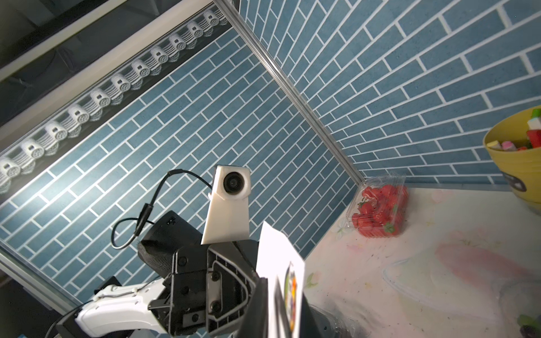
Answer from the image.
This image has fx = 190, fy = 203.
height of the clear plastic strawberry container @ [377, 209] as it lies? 0.071 meters
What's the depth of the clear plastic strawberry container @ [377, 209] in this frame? 0.563 meters
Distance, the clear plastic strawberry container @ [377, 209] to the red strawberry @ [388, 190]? 0.072 meters
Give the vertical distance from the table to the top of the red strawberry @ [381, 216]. 0.064 meters
